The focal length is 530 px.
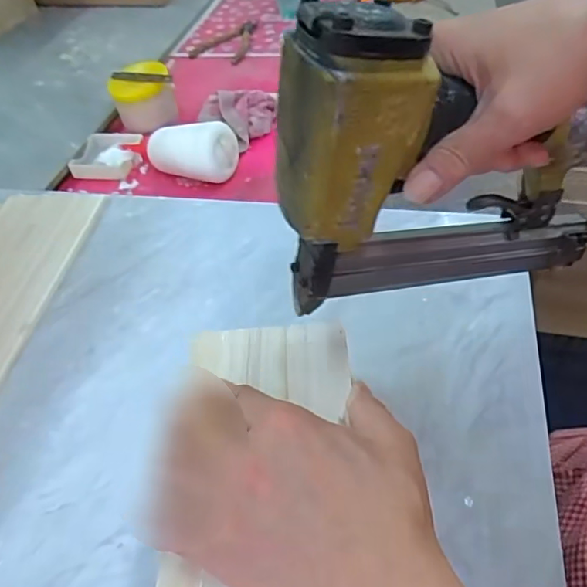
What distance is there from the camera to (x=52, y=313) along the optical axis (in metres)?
0.47

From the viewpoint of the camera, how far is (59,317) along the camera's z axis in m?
0.46

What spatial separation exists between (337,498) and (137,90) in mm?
607

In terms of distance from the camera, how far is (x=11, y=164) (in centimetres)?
66.3

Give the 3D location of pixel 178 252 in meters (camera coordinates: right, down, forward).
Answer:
(-0.110, -0.040, 0.510)

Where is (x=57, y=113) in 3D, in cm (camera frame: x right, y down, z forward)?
(-32.8, -24.9, 74.0)

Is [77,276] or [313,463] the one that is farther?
[77,276]

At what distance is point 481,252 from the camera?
0.34 meters

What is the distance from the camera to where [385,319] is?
42.6 cm

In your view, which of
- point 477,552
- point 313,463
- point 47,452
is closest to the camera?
point 313,463

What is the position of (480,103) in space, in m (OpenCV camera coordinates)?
(0.089, -0.090, 0.253)

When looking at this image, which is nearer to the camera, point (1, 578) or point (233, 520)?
point (233, 520)

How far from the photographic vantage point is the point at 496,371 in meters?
0.38

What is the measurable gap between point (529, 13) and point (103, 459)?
1.173 ft

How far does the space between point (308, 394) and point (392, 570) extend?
130mm

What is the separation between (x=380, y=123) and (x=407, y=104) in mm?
14

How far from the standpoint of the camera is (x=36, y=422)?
39.1cm

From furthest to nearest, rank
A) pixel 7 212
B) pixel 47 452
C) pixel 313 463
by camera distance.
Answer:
pixel 7 212
pixel 47 452
pixel 313 463

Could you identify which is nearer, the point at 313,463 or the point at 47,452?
the point at 313,463

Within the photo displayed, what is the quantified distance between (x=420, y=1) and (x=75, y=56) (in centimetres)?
59.3

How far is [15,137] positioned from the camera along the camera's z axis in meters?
0.71

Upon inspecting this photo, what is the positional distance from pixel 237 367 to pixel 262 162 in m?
0.37

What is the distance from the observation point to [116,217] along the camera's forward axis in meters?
0.55
